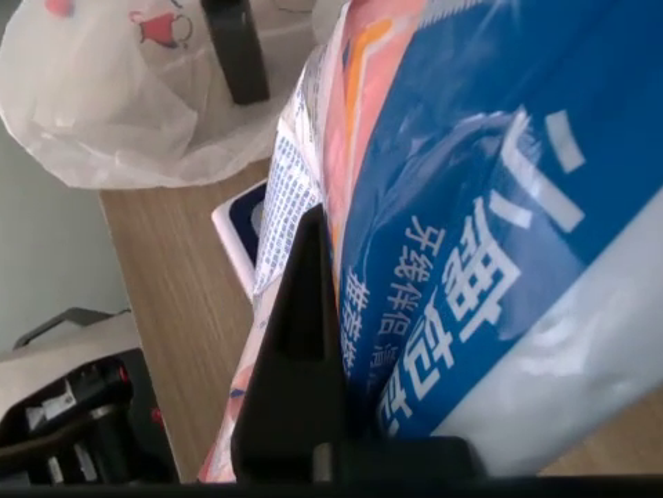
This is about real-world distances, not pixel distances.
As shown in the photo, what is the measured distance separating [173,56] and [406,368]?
16.60 inches

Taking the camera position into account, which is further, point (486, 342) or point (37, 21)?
point (37, 21)

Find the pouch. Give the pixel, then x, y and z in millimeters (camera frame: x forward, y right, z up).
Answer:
(536,237), at (53, 24, 1)

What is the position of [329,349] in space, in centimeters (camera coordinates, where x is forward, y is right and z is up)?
(8.7, 0.0, -1.9)

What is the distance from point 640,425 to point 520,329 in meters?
0.31

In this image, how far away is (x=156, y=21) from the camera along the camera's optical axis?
0.40m

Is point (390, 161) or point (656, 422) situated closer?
point (390, 161)

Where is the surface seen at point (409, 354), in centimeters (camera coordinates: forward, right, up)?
(7.7, 1.3, -1.8)

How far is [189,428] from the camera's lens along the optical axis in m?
0.29

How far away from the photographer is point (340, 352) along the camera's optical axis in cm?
8.7

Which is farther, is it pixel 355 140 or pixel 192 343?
pixel 192 343

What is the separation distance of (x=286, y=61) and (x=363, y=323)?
15.86 inches

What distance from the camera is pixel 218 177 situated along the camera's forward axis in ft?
1.10

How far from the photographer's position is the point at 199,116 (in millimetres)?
401

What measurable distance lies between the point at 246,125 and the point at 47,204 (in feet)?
3.54

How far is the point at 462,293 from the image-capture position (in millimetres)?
65

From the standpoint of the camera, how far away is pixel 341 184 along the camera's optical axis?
0.282ft

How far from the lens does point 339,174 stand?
0.287ft
